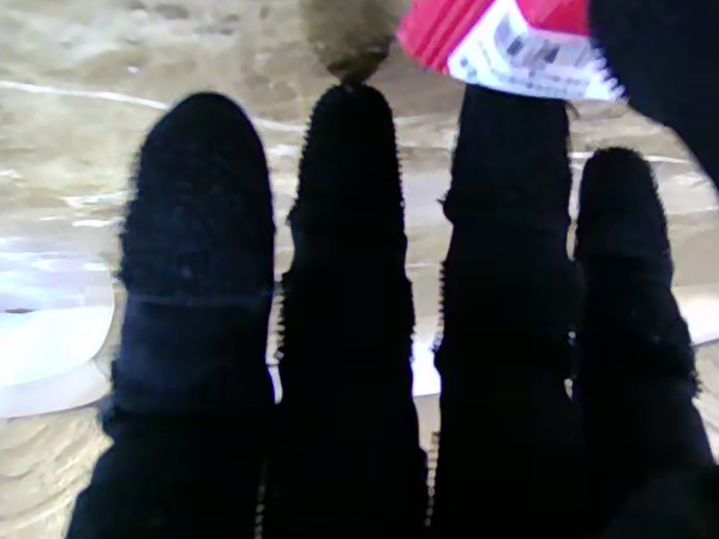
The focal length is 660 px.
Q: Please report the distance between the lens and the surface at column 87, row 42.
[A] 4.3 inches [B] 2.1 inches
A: A
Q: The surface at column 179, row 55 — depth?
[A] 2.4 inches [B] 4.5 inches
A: B
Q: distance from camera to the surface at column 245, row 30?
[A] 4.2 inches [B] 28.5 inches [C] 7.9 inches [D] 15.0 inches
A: A
